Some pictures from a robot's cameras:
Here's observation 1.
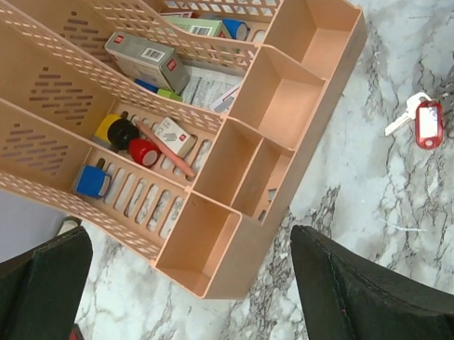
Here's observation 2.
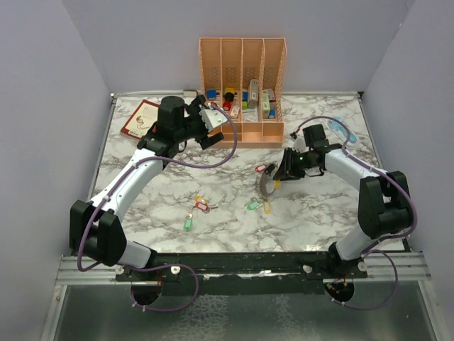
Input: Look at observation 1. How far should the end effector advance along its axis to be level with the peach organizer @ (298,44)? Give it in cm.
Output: 30.5 cm
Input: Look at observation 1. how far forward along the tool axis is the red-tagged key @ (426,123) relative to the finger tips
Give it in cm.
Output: 18.3 cm
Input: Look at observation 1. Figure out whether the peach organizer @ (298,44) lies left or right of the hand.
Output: Right
